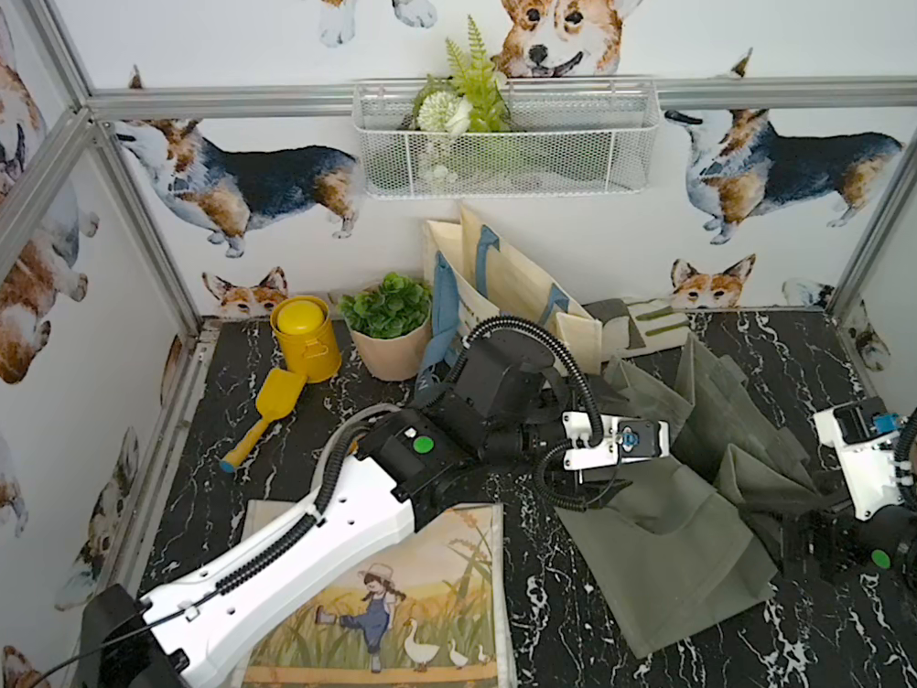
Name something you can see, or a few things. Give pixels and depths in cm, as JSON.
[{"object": "yellow-handled canvas bag", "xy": [429, 622], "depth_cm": 85.0}, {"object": "green succulent plant", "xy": [397, 306], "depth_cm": 105.0}, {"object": "pink flower pot", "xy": [380, 356], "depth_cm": 107.7}]
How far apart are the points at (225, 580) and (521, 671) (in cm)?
51.9
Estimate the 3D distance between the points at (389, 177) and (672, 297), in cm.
60.1
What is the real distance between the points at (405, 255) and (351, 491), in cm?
73.9
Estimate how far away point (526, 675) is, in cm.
84.6
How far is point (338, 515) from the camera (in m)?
0.484
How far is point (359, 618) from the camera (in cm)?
85.9
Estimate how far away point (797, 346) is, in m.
1.199
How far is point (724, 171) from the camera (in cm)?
106.9
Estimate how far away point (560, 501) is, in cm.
65.8
